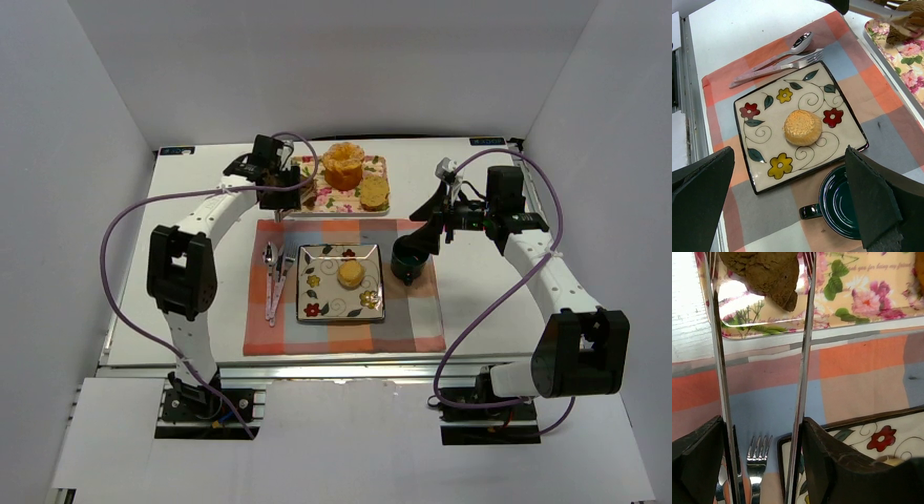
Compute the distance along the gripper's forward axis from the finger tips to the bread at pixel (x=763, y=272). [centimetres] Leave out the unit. 11.0
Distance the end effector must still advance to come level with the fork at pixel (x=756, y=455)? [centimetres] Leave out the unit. 3.1
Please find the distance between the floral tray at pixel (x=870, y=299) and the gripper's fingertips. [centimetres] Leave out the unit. 18.4
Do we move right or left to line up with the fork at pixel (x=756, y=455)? left
